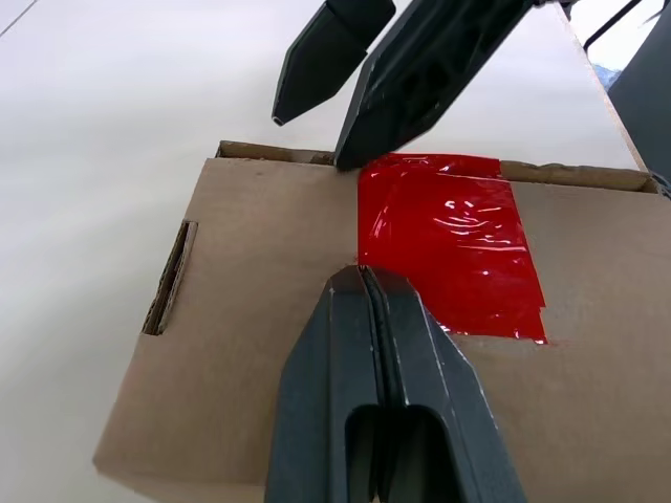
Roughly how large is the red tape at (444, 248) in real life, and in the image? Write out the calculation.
Real span ≈ 4.6 cm
Edge pixels: (359, 248), (527, 248)
Apparent span = 527 − 359 = 168 px
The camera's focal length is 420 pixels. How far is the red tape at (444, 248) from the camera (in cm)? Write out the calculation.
Depth = focal length × real span ÷ apparent span = 420 × 4.6 ÷ 168 = 11.5 cm
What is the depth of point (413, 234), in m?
0.111
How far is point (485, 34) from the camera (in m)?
0.109
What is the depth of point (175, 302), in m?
0.098
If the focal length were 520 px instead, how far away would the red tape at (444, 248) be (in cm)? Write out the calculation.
Depth = focal length × real span ÷ apparent span = 520 × 4.6 ÷ 168 = 14.2 cm
